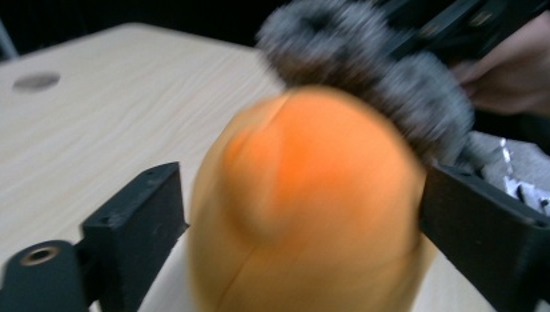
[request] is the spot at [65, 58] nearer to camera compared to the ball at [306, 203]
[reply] No.
